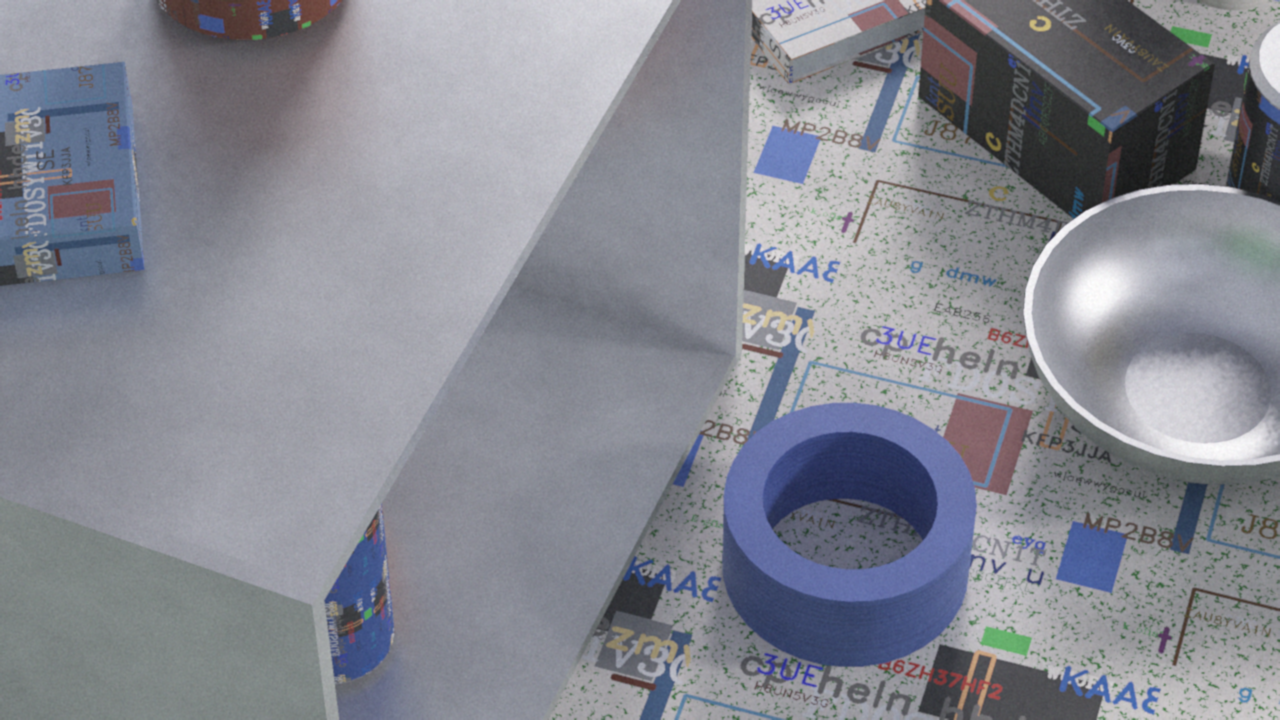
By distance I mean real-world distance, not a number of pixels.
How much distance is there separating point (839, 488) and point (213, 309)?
0.410 meters

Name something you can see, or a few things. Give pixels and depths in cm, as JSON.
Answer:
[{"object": "bowl", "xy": [1167, 330], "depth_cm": 158.2}]

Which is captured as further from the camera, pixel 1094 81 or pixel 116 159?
pixel 1094 81

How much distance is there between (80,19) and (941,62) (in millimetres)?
514

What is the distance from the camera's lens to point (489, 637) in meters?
1.464

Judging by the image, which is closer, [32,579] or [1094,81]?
[32,579]

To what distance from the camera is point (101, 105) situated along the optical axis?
1.224 m

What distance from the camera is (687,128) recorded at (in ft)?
4.815

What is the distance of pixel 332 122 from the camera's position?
125.4 cm

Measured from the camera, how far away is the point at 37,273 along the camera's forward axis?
1198 mm

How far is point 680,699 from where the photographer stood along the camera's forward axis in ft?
4.764

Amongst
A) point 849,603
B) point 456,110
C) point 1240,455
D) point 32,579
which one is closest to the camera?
point 32,579

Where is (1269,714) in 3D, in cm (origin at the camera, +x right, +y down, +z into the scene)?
(27.0, 15.2, 144.6)

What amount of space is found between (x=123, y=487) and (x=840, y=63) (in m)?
0.654

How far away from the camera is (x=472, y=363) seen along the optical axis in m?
1.566

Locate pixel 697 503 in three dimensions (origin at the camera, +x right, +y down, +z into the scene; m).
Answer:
(0.026, 0.065, 1.522)

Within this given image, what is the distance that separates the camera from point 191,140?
1.248 metres

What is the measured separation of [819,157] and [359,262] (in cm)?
49.5
